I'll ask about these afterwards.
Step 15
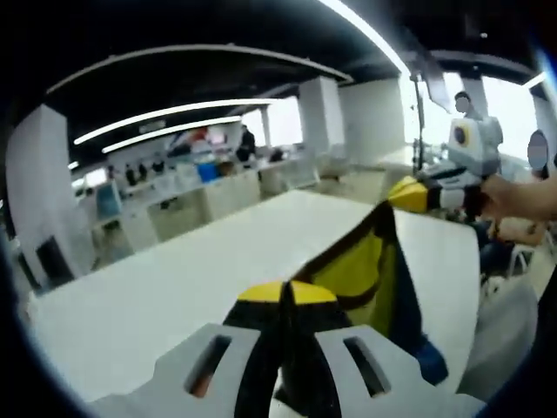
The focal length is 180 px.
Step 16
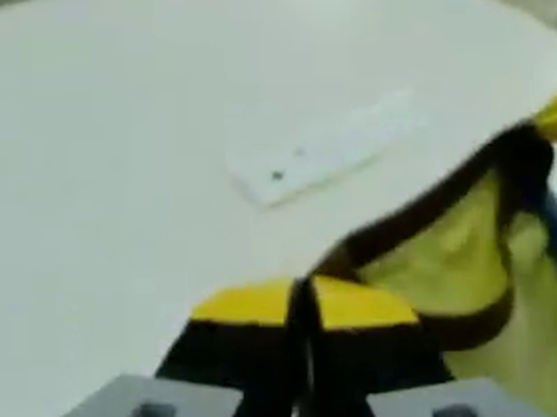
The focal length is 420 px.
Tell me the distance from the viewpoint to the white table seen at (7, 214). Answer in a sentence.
The distance from the camera to the white table seen at (7, 214) is 29.8 cm.

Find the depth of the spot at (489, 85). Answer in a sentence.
The distance from the camera to the spot at (489, 85) is 48.8 cm.

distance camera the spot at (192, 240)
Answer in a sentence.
The range from the camera to the spot at (192, 240) is 30.7 cm.

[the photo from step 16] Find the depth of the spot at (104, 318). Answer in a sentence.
The spot at (104, 318) has a depth from the camera of 25.6 cm.

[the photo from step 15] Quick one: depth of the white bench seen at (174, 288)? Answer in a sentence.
Along the camera's viewing axis, the white bench seen at (174, 288) is 48.4 cm out.

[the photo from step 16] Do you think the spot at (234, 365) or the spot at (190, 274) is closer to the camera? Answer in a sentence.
Comparing how far the spot at (234, 365) and the spot at (190, 274) are from the camera, the nearer is the spot at (234, 365).

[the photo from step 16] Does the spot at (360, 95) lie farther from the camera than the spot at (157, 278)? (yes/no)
Yes.

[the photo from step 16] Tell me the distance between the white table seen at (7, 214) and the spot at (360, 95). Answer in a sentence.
The segment joining the white table seen at (7, 214) and the spot at (360, 95) has a length of 37.5 cm.

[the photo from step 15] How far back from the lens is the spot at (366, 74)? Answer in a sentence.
The distance from the camera to the spot at (366, 74) comes out to 365.6 cm.

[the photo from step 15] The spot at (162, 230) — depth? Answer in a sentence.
From the lens, the spot at (162, 230) is about 286.5 cm away.

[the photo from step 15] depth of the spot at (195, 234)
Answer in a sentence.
In camera coordinates, the spot at (195, 234) has a depth of 84.1 cm.

